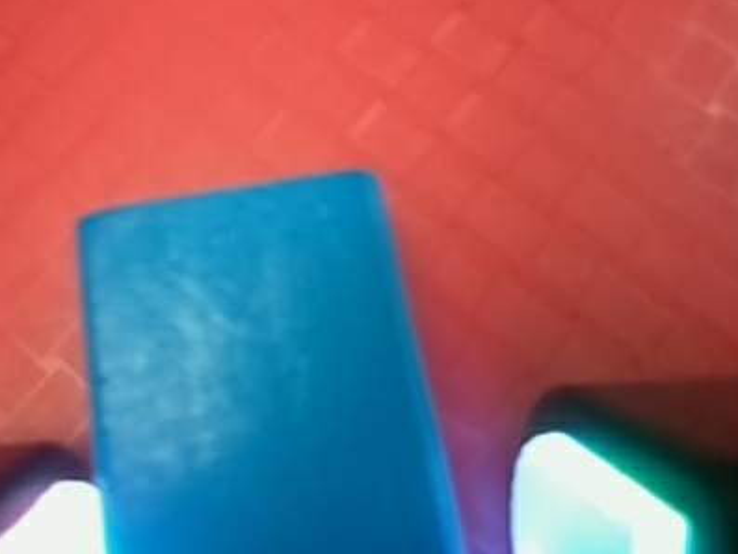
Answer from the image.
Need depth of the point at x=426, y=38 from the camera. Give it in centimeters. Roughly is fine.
8
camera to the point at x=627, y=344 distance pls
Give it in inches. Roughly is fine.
3
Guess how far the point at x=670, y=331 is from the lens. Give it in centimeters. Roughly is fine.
8
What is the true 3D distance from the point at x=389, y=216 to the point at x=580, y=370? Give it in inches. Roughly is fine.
1
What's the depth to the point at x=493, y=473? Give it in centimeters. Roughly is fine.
7
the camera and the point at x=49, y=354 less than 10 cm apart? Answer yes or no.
yes
